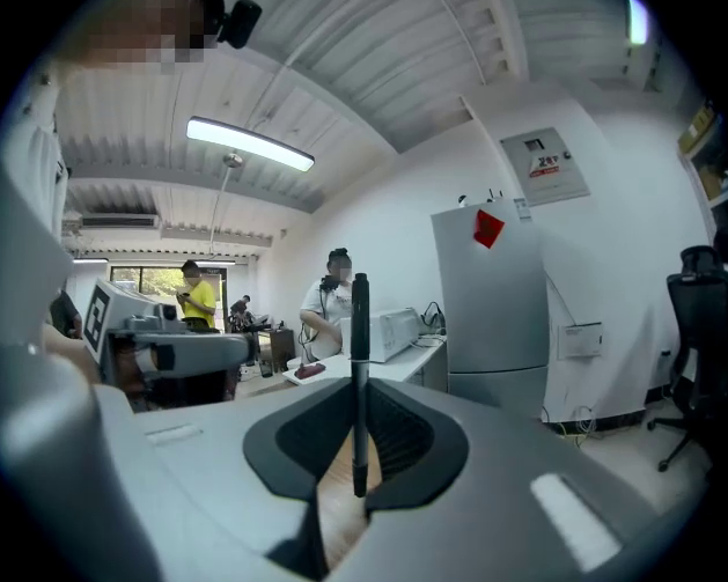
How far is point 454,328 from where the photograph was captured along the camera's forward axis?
2.621 feet

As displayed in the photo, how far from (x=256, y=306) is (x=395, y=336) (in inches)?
192.58

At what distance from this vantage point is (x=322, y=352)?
1.299 metres

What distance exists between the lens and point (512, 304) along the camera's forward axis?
668 mm

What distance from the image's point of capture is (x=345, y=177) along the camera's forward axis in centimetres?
219.3

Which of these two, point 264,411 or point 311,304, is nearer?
point 264,411

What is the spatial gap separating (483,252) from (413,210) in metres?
1.089

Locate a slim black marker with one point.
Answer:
[358,331]

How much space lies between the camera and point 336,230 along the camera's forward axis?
93.34 inches

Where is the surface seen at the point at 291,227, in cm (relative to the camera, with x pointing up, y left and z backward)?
(129.8, 148.4, -328.7)

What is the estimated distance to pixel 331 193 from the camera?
2459mm

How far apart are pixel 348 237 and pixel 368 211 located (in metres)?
0.428

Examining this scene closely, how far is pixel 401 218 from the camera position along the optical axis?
5.626 ft

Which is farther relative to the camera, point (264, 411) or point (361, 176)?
point (361, 176)

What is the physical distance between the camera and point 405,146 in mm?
1644

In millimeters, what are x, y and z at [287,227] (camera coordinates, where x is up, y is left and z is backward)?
(1348, 1615, -3399)

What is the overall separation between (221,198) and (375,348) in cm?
308.3

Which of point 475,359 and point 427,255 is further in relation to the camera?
point 427,255
